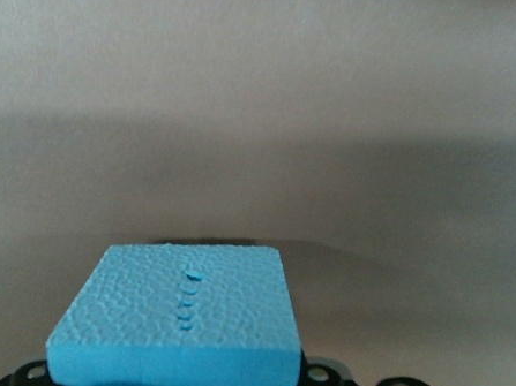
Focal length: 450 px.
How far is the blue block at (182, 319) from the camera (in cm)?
11.1
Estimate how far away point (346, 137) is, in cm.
16.6
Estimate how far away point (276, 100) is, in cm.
16.3
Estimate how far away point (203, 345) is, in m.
0.10
